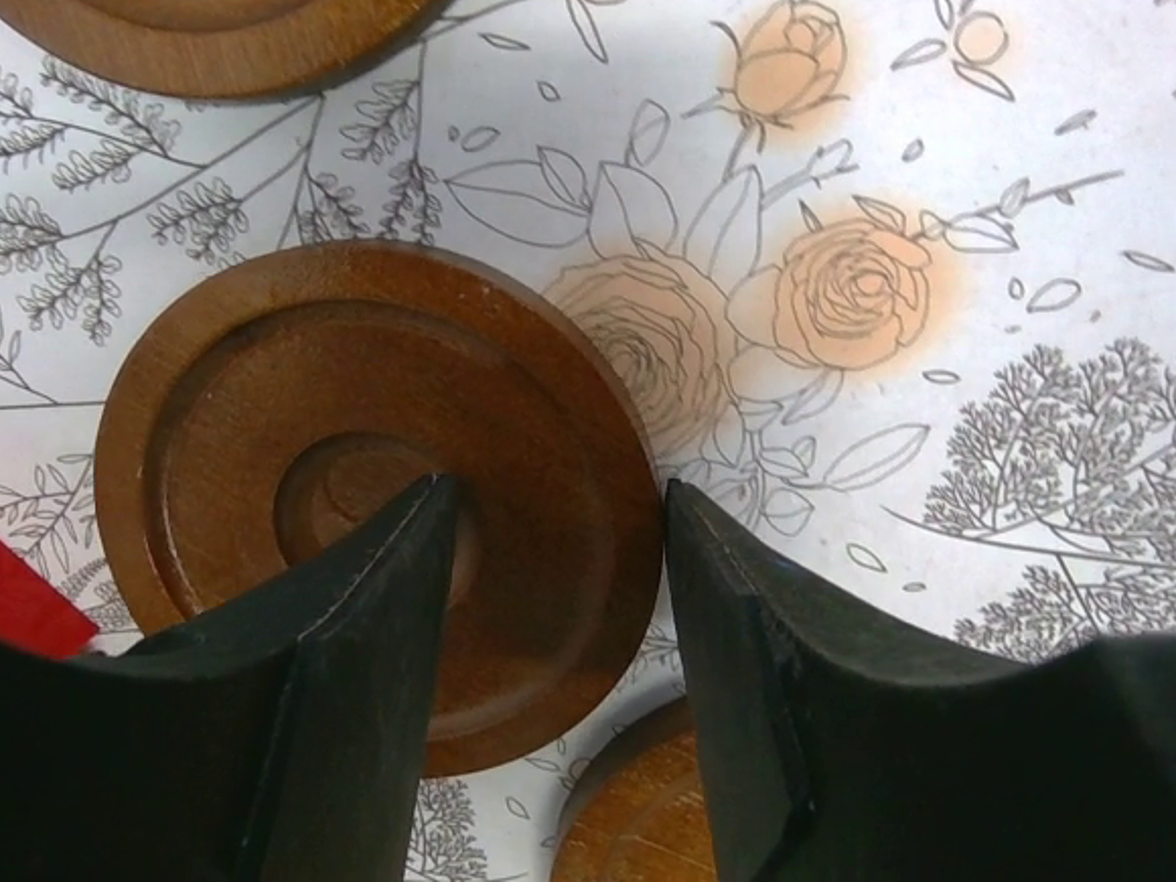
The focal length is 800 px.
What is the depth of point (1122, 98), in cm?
12.4
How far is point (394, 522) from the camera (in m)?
0.117
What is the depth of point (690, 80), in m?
0.130
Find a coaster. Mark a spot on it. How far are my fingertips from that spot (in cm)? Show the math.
Where the fingertips would meet: pixel (558, 499), depth ≈ 14.9 cm
Coaster: pixel (323, 376), depth ≈ 14.2 cm
Forward = object depth − fingertip depth = 14.2 − 14.9 = -0.7 cm
Right of the fingertips ≈ -4.2 cm
Down from the fingertips ≈ -2.3 cm
Total distance = √(forward² + right² + down²) = √((-0.7)² + (-4.2)² + (-2.3)²) = 4.8 cm
